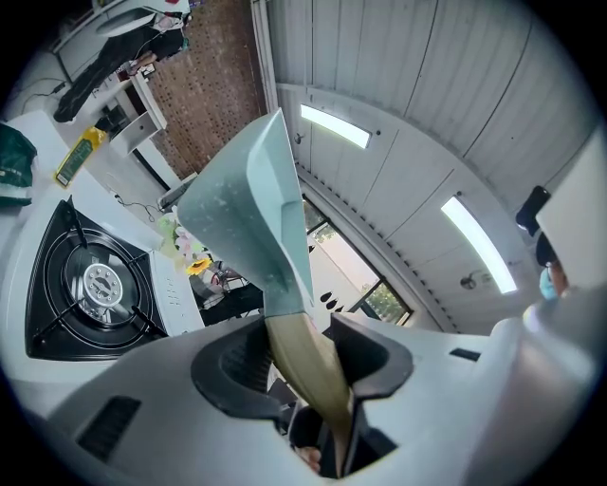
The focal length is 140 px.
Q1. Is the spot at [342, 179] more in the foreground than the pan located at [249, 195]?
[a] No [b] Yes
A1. [a]

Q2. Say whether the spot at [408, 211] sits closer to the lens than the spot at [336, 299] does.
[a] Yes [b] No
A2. [a]

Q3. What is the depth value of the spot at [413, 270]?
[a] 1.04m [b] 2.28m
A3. [b]

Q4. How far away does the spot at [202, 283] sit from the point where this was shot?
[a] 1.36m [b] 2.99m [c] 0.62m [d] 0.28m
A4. [a]

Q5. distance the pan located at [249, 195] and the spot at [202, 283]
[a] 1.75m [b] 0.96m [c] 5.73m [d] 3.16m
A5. [a]

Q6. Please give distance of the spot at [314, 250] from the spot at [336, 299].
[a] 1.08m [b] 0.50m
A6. [a]

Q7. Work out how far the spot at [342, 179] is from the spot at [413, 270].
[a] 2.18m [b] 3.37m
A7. [a]

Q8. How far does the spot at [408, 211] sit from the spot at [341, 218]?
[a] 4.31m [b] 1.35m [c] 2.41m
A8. [b]

